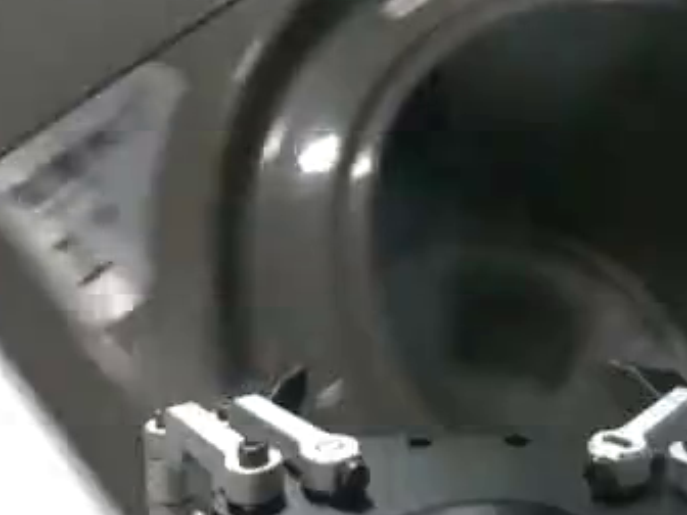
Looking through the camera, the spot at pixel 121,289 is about 0.370 metres away.
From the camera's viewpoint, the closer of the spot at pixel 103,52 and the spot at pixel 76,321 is the spot at pixel 76,321.
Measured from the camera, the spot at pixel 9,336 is 0.378 metres away.
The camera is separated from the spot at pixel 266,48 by 0.428 metres.
